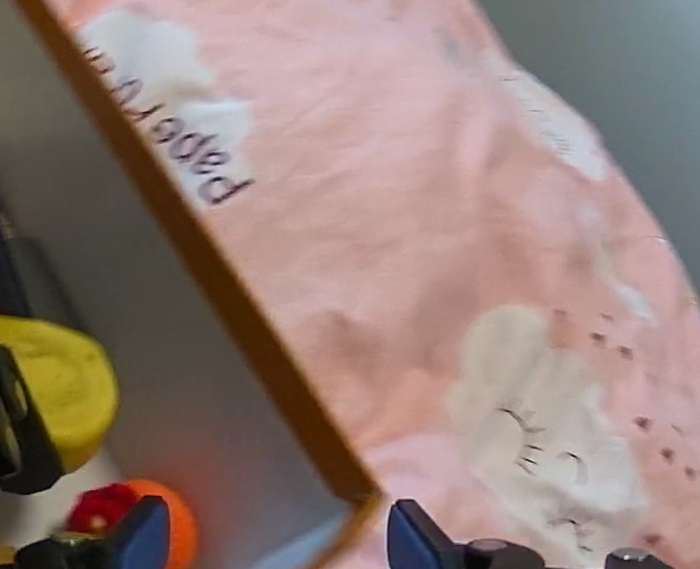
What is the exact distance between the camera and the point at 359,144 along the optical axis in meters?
0.37

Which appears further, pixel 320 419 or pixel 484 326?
pixel 484 326

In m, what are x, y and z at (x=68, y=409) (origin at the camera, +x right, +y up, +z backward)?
(-0.078, -0.034, -0.167)

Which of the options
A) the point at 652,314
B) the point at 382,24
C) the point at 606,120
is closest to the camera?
the point at 382,24

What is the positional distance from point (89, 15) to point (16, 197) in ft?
0.56

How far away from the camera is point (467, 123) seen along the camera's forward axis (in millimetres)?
441

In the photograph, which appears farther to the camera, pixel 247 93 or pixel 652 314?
pixel 652 314

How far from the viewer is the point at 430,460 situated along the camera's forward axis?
0.30m

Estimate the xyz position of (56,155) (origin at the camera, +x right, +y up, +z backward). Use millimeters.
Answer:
(-118, 55, -243)

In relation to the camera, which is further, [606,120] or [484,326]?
[606,120]

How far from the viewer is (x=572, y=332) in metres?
0.45

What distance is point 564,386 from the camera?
1.417 feet

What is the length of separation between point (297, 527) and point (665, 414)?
388 mm

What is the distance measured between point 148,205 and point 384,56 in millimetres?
271

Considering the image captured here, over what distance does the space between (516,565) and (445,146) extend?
0.35 metres

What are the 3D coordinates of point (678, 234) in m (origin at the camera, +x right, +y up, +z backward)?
(0.909, 0.156, -1.636)

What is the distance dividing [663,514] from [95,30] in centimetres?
51.7

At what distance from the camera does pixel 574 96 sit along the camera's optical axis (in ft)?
5.64

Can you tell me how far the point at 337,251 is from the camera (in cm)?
33.0

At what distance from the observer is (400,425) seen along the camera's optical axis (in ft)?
1.06

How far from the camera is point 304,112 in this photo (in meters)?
0.36

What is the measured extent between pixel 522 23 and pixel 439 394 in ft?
5.48

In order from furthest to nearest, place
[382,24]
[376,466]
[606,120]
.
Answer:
1. [606,120]
2. [382,24]
3. [376,466]
